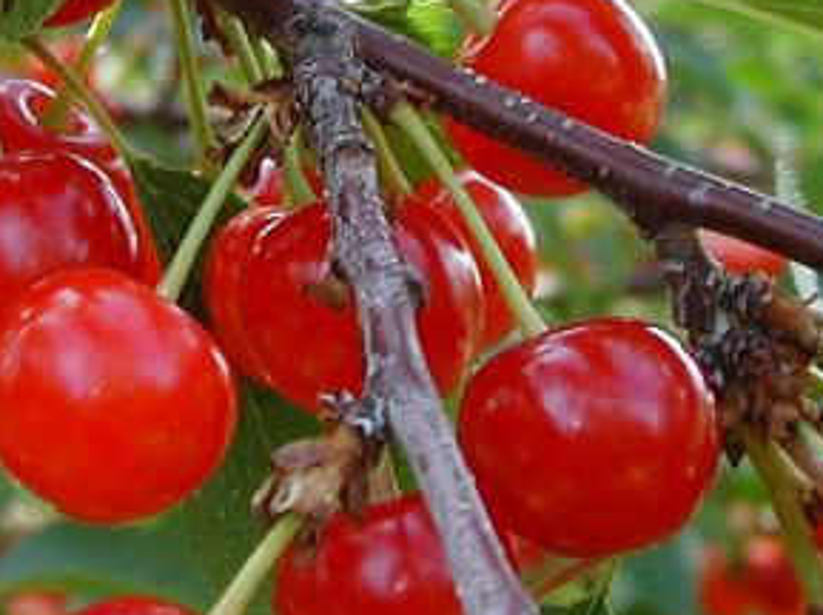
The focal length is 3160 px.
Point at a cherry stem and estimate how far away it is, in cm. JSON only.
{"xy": [471, 217], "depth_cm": 24.5}
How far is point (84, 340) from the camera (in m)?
0.23
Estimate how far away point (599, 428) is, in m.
0.24
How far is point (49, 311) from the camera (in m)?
0.23
